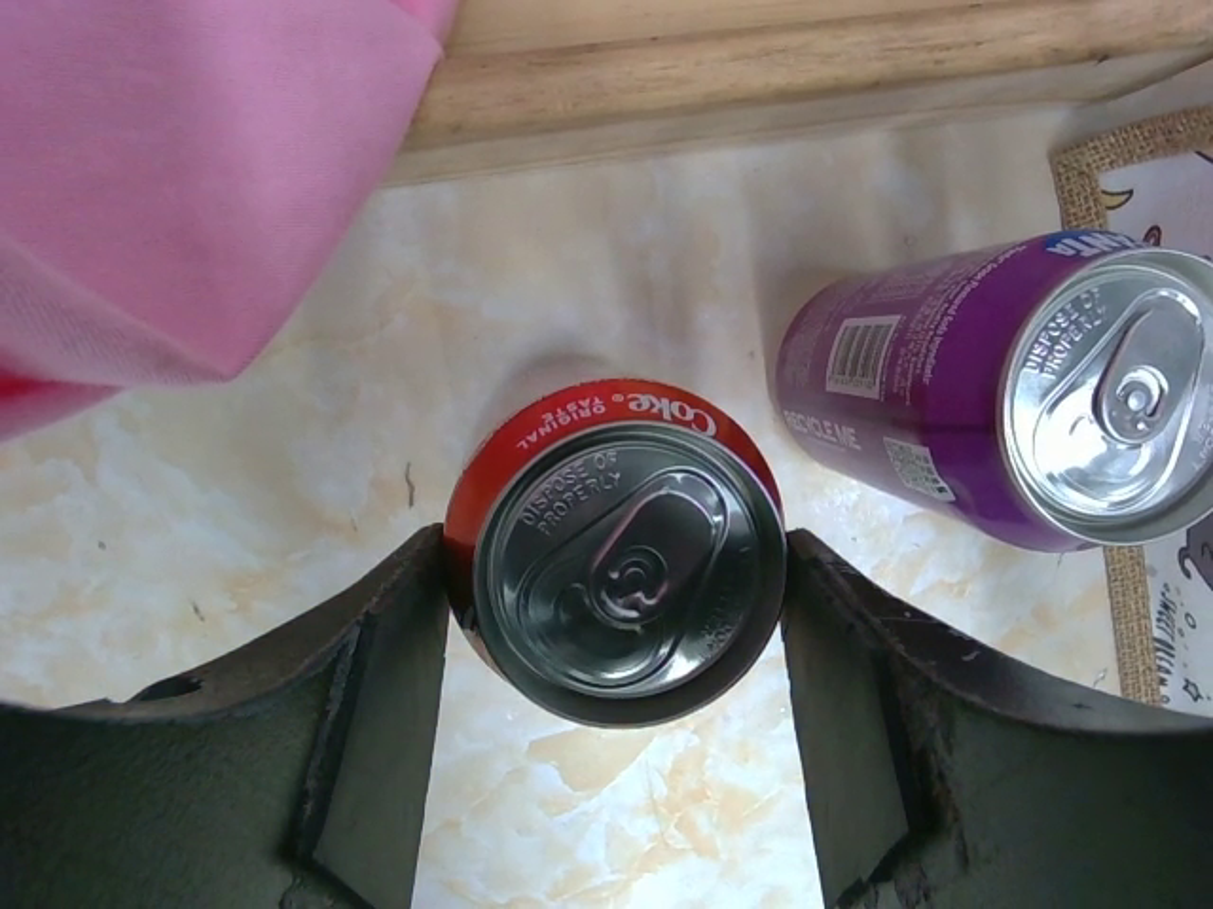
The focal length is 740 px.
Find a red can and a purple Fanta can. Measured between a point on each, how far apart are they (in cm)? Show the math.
Red can: pixel (616, 550), depth: about 12.6 cm
Purple Fanta can: pixel (1020, 387), depth: about 13.1 cm
Gap in the image plane: about 7.7 cm
Depth gap = 13.1 - 12.6 = 0.5 cm
Straight-line distance = sqrt(gap in the image plane^2 + depth gap^2) = sqrt(7.7^2 + 0.5^2) = 7.7 cm
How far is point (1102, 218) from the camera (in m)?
0.237
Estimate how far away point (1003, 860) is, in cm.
6.4
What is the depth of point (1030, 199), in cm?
24.3
